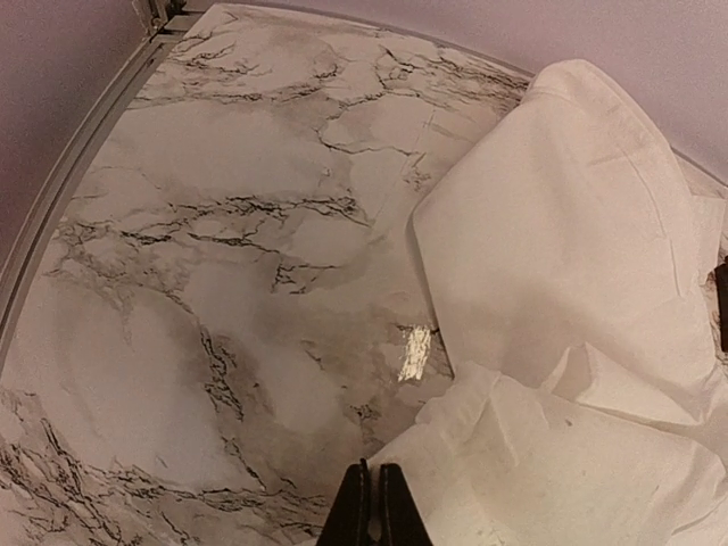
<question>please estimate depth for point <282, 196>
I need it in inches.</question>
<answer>7.5 inches.</answer>
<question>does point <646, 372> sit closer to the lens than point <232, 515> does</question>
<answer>No.</answer>
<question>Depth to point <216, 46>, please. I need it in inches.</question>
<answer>8.7 inches.</answer>
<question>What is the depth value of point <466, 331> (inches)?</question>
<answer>7.0 inches.</answer>
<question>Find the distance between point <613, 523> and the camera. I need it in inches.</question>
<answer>5.0 inches.</answer>
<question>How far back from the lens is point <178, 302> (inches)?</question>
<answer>6.6 inches.</answer>
